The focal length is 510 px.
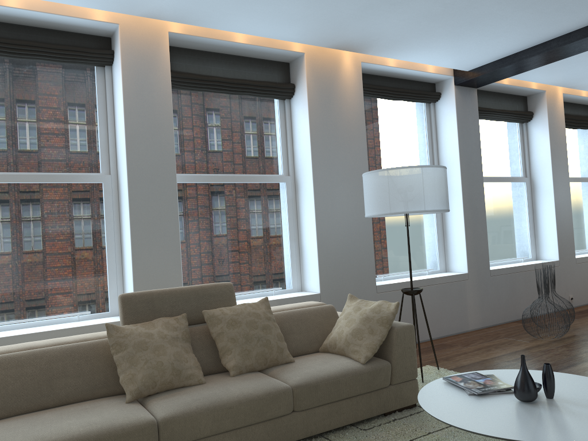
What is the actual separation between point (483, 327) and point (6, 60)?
18.2 feet

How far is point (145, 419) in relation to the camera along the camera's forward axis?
8.39ft

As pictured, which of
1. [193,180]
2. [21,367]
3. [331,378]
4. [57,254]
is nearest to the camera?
[21,367]

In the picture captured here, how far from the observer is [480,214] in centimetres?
613

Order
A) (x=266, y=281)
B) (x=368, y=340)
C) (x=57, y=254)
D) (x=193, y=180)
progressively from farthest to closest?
(x=266, y=281) → (x=193, y=180) → (x=57, y=254) → (x=368, y=340)

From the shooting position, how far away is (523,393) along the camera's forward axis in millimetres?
2336

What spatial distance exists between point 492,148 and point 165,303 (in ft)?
17.2

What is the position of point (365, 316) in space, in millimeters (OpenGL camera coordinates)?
(495, -662, -3523)

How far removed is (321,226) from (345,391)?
6.66 ft

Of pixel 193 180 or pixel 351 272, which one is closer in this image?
pixel 193 180

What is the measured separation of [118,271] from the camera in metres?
4.23

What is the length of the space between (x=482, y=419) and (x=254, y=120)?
359cm

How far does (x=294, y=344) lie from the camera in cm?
360

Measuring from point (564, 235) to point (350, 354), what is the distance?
4.95 meters

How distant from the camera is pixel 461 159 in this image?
6.01 metres

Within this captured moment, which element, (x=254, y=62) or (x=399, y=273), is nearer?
(x=254, y=62)

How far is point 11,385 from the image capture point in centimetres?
273

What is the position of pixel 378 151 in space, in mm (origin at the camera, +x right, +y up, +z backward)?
(971, 794, -5840)

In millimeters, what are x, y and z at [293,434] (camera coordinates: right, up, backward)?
(-2, -1244, -2960)

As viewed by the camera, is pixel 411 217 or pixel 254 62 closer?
pixel 254 62

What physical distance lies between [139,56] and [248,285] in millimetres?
2230

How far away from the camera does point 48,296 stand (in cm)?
396

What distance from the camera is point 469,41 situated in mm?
4881
